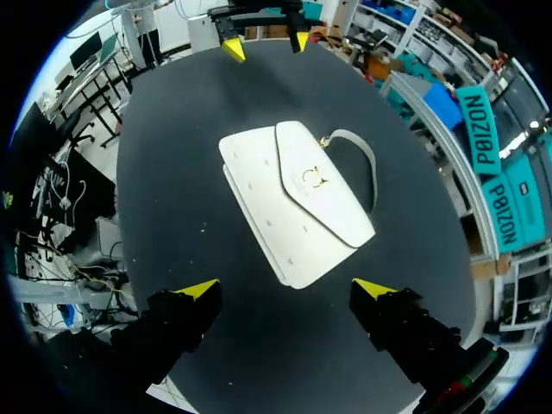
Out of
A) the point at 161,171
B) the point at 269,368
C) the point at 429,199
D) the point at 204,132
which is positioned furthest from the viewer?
the point at 429,199

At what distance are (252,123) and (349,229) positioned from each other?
24.0 centimetres

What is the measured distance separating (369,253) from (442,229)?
22.6 centimetres

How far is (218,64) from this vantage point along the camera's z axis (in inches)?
13.96

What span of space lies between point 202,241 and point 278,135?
16.9 centimetres

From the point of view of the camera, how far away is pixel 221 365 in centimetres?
17.0

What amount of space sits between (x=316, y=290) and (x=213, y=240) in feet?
0.49

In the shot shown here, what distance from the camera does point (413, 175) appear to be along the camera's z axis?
32.0 cm

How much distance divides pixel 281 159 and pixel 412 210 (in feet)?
0.88

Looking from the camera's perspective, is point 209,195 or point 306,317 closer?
point 306,317

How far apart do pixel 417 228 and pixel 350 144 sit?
204 millimetres

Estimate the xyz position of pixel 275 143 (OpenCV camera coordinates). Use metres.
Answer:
(-0.012, -0.088, 0.217)

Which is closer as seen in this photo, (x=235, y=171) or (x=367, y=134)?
(x=235, y=171)

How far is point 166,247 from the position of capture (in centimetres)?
20.8

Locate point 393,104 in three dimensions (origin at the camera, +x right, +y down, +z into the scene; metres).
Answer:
(1.154, -1.165, 1.437)

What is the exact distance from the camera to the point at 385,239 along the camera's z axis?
26.3cm

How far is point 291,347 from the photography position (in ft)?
0.64

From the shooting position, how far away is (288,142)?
22.0 cm

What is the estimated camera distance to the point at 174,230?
0.22 metres

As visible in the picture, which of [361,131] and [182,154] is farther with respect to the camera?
[361,131]

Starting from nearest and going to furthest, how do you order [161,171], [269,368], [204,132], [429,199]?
[269,368], [161,171], [204,132], [429,199]

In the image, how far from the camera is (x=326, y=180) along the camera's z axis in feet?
0.70

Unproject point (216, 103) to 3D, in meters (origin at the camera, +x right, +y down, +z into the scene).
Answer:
(-0.138, -0.223, 0.300)
